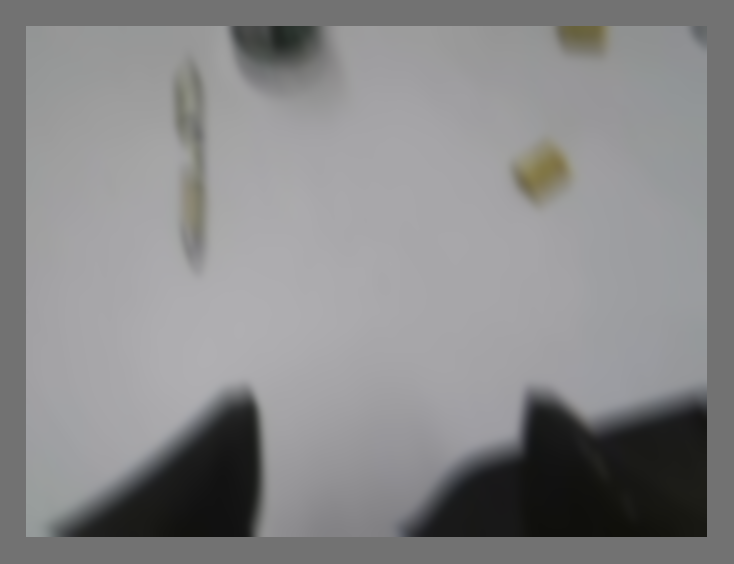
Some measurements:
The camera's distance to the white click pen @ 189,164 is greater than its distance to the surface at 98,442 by 6 cm.
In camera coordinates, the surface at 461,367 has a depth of 35 cm.
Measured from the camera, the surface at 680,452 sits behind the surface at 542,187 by 68 cm.
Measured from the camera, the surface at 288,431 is 33 cm away.
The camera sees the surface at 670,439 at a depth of 109 cm.
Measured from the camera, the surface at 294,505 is 31 cm away.
